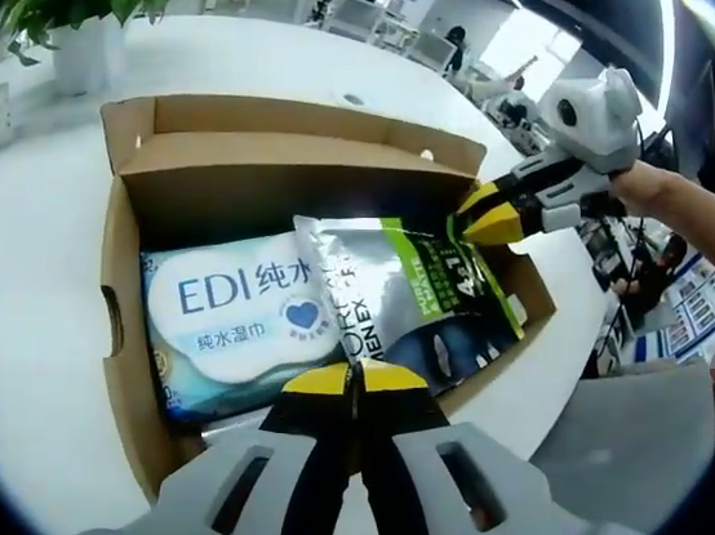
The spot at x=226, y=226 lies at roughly 15.7 cm from the camera.
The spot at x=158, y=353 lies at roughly 9.9 cm from the camera.
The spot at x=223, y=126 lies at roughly 22.5 cm from the camera.
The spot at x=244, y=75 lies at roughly 33.6 cm from the camera.
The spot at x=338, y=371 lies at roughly 10.4 cm from the camera.
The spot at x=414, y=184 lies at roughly 21.1 cm from the camera.
